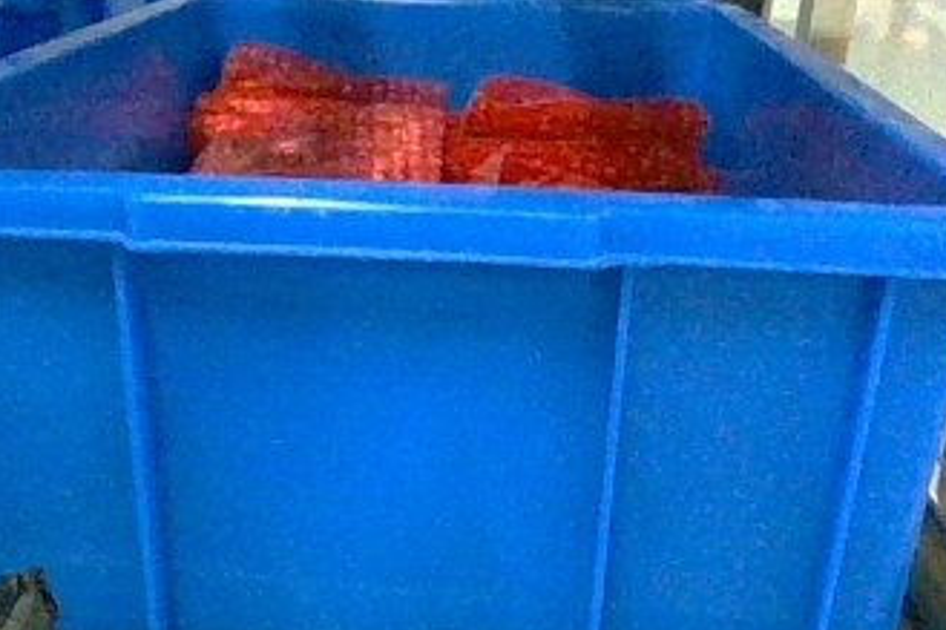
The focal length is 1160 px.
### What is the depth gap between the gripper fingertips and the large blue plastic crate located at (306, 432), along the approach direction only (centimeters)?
I'd say 19.8 cm.

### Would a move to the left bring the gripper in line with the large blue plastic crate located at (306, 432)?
Yes.

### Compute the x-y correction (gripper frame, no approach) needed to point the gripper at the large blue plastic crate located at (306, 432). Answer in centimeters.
Shift 4.0 cm to the left and 11.8 cm down.

